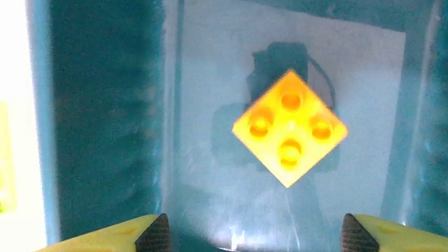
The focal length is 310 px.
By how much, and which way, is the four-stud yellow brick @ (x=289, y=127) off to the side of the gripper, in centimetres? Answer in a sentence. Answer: The off-center distance of the four-stud yellow brick @ (x=289, y=127) from the gripper centerline is 1.3 centimetres right.
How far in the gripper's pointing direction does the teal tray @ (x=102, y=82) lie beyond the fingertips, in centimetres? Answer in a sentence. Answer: The forward distance from the fingertips along the tool axis to the teal tray @ (x=102, y=82) is 4.9 centimetres.
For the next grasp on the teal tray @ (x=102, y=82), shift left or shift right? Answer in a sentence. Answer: With the gripper as reference, the teal tray @ (x=102, y=82) sits to the left.
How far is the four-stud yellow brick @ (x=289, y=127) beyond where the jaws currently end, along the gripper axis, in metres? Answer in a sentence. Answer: The approach-axis offset between the TCP and the four-stud yellow brick @ (x=289, y=127) is 0.033 metres.
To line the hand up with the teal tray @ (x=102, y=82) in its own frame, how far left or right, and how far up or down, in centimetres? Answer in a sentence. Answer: To center the teal tray @ (x=102, y=82) on the tool axis, the gripper moves 6.2 centimetres left and 3.0 centimetres up.
